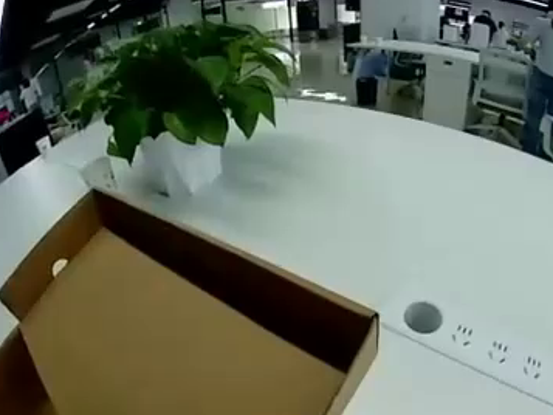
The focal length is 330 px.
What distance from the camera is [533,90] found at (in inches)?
69.72

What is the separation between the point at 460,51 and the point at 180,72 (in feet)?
10.124

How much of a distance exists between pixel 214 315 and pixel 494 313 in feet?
0.946

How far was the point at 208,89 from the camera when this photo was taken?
470 mm

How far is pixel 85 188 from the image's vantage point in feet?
2.349

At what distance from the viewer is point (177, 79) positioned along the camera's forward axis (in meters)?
0.445

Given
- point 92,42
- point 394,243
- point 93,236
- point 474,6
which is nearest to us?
point 93,236

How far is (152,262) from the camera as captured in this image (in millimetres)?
246

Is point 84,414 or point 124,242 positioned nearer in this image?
point 84,414

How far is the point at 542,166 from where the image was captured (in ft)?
1.817

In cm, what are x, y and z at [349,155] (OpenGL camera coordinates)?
(13.9, 10.4, -62.6)

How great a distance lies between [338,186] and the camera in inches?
20.89

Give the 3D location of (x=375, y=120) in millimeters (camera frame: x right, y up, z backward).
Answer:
(249, 235, -805)

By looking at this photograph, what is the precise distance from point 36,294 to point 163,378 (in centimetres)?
18.8

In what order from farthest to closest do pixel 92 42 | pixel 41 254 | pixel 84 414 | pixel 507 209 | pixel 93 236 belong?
pixel 92 42 → pixel 507 209 → pixel 93 236 → pixel 41 254 → pixel 84 414

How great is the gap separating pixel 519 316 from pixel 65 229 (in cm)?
48.1

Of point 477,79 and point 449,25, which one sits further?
point 449,25

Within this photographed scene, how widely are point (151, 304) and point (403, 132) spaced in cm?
67.7

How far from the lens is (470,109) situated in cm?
239.6

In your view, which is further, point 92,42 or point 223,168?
point 92,42

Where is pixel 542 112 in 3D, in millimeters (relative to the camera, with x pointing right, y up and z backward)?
(1870, 814, -1738)

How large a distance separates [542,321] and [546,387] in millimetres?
87

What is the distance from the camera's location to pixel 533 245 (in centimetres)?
35.6
